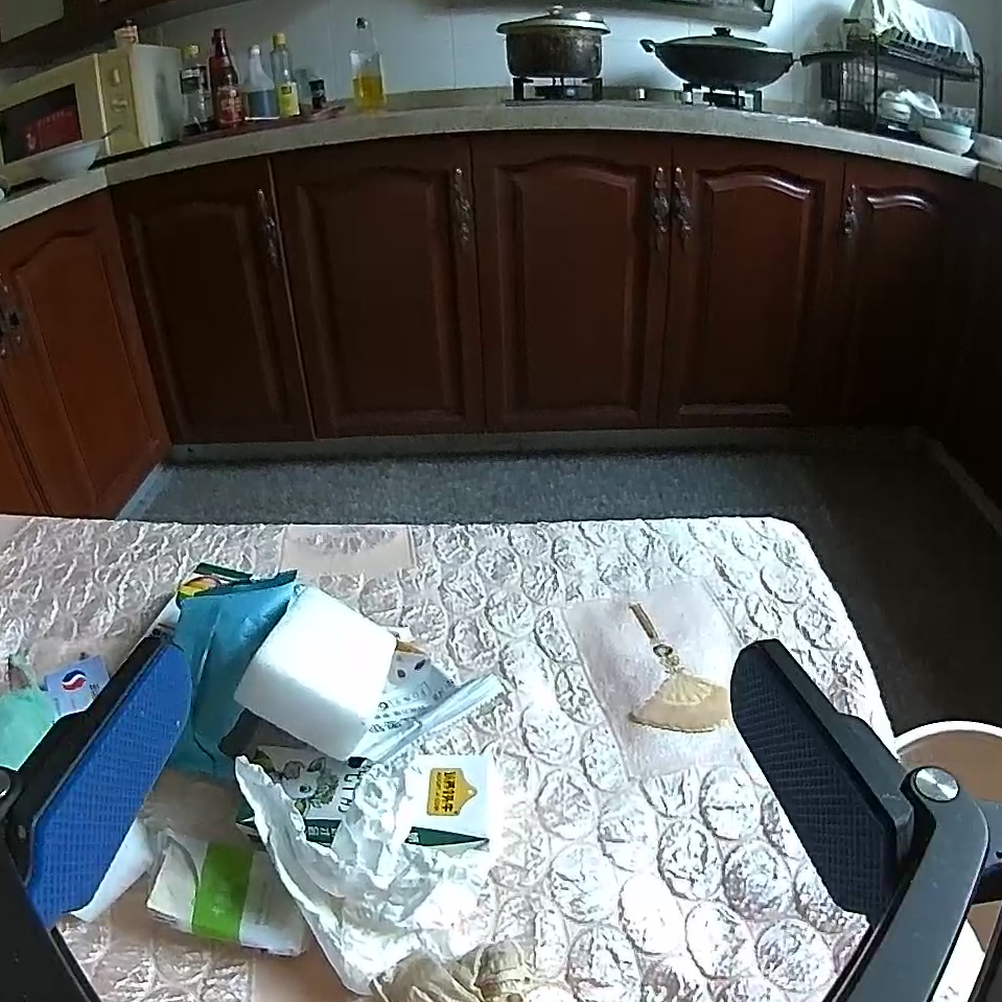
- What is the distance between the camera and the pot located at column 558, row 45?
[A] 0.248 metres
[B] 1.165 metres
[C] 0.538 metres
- B
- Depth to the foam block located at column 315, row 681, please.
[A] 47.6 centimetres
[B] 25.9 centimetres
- B
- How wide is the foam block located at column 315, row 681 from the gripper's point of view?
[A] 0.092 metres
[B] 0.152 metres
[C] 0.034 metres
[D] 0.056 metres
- D
